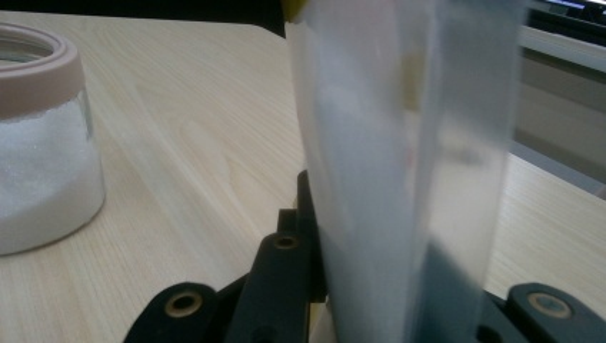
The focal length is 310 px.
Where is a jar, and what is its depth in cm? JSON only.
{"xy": [35, 163], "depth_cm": 14.2}
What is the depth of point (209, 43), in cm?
51.9
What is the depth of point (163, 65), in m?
0.402
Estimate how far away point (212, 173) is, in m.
0.245
